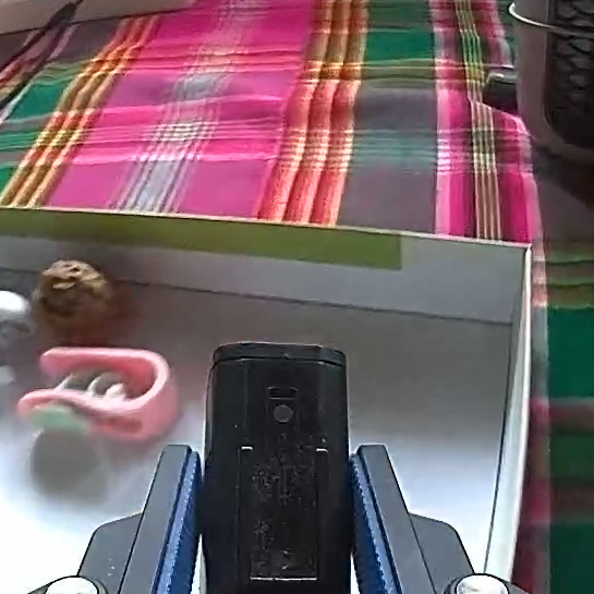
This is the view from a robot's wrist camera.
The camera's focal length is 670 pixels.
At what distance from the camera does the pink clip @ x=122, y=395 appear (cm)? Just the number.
19.1
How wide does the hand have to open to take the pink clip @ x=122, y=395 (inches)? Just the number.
1.0
